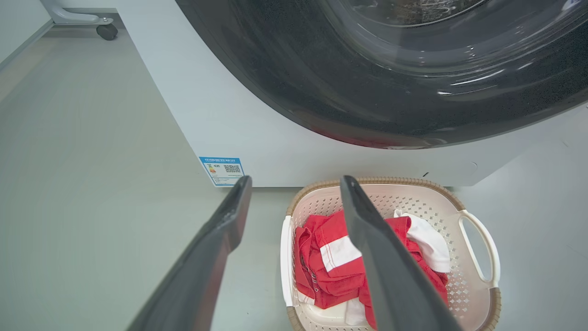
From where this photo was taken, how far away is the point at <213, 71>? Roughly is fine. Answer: Close to 26cm.
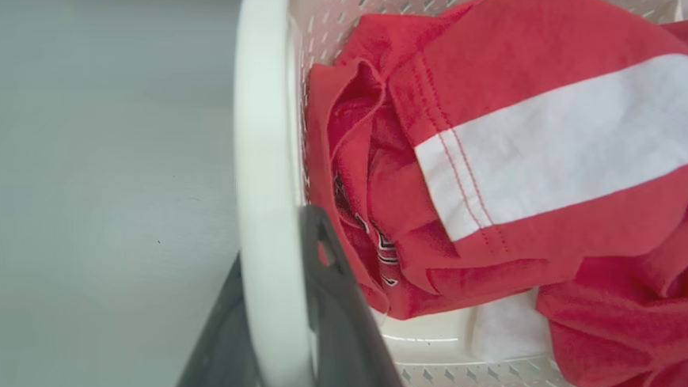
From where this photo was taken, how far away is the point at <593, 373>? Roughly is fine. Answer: Close to 19cm.
